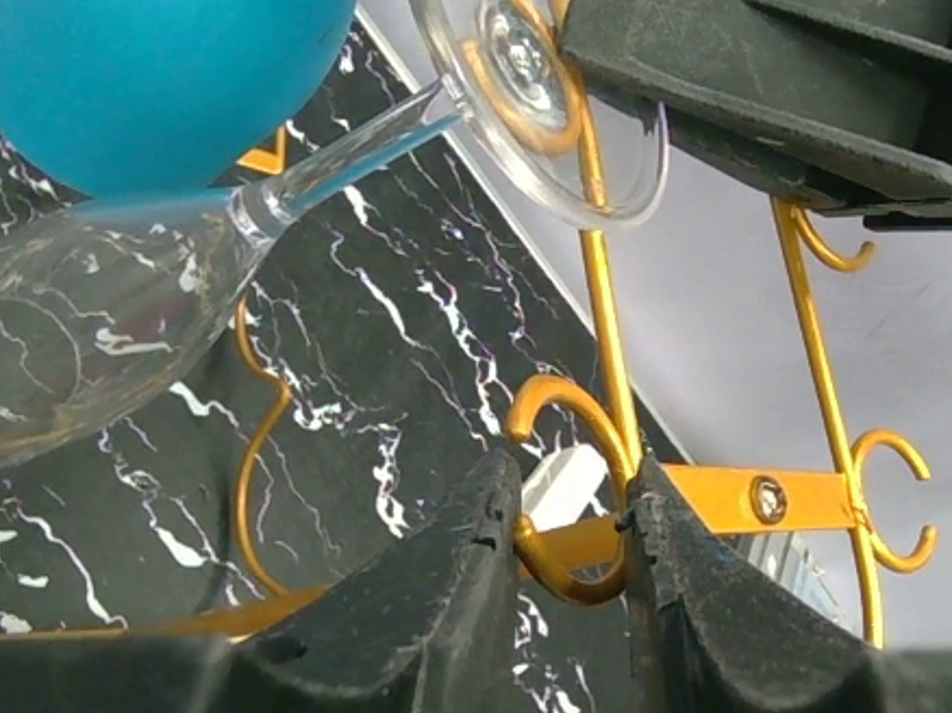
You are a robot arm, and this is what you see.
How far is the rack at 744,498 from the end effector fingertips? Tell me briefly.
Distance is 4.3 centimetres.
